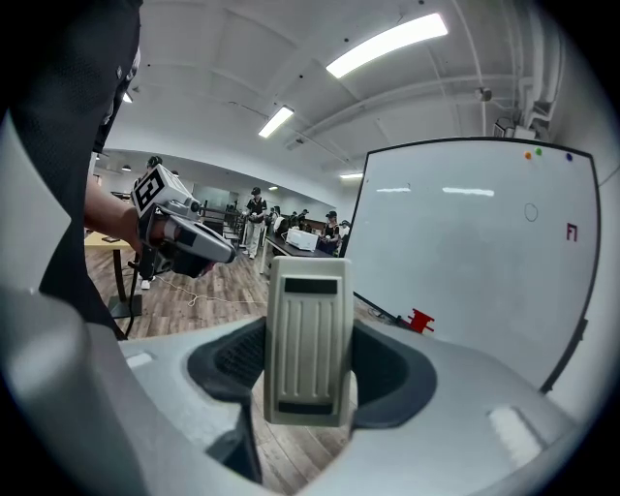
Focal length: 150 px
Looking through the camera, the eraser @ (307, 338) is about 8cm away.
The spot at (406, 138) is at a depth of 256cm.
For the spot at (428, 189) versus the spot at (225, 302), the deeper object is the spot at (225, 302).
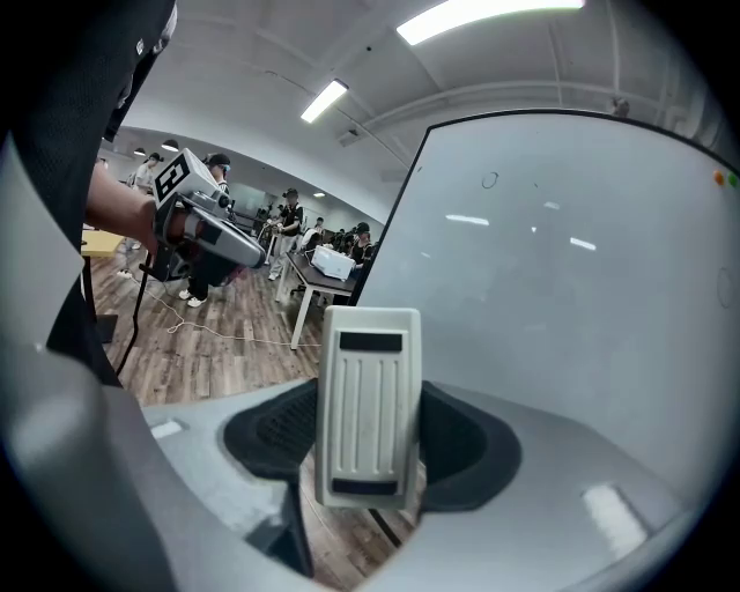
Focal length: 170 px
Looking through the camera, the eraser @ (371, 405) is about 7cm away.
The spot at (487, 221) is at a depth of 33cm.
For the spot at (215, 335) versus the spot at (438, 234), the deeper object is the spot at (215, 335).
